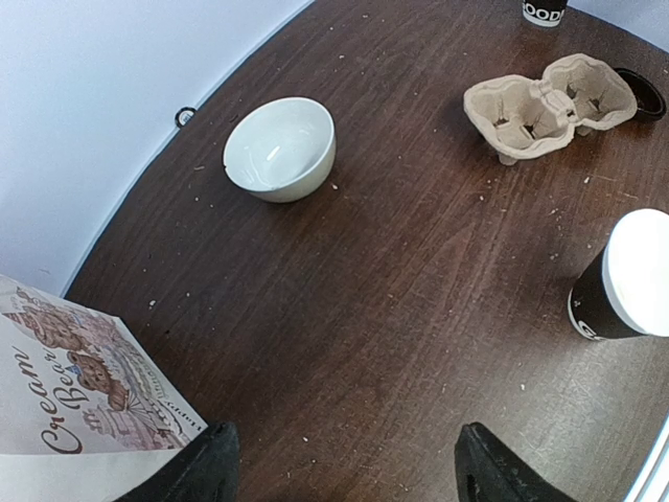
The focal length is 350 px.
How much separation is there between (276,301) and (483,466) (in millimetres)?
281

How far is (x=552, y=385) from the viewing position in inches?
9.99

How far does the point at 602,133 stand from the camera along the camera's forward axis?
12.52 inches

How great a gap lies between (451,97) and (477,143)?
0.076m

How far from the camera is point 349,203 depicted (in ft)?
1.171

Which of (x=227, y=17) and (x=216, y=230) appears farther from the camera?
(x=227, y=17)

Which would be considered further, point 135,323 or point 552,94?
point 135,323

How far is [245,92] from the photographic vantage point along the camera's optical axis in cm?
46.2

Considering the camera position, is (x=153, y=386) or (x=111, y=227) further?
(x=111, y=227)

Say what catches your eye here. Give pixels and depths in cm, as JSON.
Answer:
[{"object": "white paper bag", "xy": [63, 408], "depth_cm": 16.1}]

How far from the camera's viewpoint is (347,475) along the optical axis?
0.268 metres

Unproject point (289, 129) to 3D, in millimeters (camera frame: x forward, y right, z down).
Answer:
(362, -60, -144)

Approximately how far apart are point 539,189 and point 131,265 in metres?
0.490

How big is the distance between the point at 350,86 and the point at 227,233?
0.243m

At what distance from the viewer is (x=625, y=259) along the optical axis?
0.570 feet

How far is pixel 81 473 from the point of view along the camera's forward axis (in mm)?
148

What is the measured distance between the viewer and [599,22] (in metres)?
0.379

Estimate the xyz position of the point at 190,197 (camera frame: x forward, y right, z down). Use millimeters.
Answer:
(413, -195, -82)
